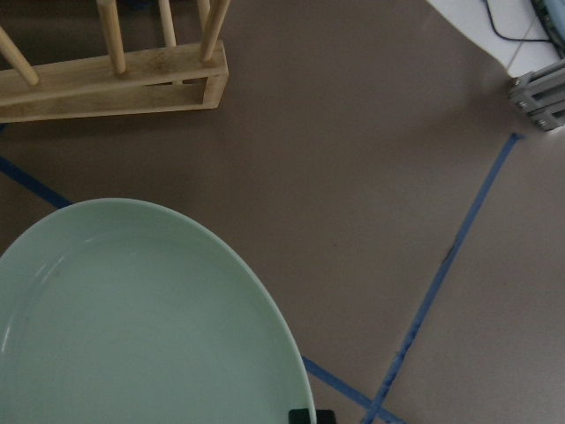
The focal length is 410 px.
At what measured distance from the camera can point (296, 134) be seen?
394 mm

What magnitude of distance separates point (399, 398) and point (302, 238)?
0.606 feet

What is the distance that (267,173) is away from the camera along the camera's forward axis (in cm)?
38.4

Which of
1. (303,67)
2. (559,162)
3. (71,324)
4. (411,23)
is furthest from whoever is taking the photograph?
(559,162)

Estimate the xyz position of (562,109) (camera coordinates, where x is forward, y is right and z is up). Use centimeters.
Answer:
(43.4, 29.9, 11.1)

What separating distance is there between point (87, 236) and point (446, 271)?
349mm

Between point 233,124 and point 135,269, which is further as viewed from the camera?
point 233,124

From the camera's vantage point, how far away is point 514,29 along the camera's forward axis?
628mm

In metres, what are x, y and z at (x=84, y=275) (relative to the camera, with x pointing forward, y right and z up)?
(0.211, -0.102, -0.032)

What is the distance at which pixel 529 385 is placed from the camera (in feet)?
1.461

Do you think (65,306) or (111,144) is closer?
(65,306)

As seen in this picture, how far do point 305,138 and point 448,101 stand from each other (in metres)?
0.174

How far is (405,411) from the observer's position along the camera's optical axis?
402 mm

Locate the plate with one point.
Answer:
(133, 327)

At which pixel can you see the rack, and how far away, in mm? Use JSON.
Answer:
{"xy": [116, 75], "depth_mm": 274}

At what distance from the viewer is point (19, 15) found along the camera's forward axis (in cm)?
33.6

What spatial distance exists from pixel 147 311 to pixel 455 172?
1.181 feet

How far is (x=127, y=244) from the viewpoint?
211 mm

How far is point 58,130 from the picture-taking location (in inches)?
13.26
